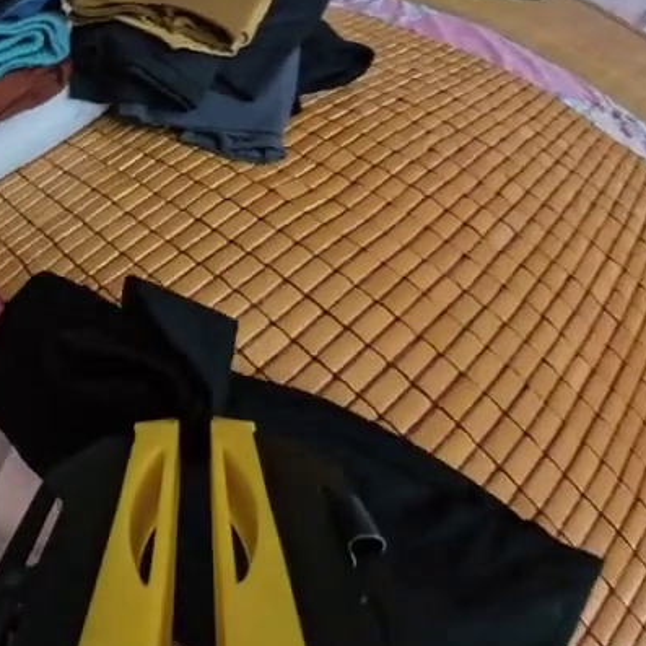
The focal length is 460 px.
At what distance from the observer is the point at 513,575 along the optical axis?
1.072ft

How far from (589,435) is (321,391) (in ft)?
0.91

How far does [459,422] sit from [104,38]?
601mm

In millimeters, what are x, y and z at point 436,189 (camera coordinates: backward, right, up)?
(-587, 149, 170)

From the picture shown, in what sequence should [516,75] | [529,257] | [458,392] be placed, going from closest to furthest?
[458,392]
[529,257]
[516,75]

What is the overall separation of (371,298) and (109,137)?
1.494 feet

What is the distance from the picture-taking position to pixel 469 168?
620 millimetres

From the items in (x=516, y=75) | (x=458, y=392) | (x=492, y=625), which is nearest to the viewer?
(x=492, y=625)

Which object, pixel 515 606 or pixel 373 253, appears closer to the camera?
pixel 515 606

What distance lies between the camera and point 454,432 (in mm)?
398

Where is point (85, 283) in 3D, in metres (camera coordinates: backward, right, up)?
(-0.454, -0.253, 0.051)

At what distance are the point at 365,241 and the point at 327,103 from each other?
294 mm

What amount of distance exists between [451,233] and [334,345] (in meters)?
0.22

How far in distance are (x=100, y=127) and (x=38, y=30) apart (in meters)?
0.19

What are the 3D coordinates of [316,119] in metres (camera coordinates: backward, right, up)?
(-0.649, 0.003, 0.293)

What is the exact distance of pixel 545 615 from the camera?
311 mm

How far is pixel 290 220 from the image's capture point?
0.52m

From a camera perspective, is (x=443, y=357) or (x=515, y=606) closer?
(x=515, y=606)

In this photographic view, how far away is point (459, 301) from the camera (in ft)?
1.59

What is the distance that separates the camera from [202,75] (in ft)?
1.76

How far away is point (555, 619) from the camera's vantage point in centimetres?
31.0

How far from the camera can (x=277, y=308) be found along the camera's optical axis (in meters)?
0.45
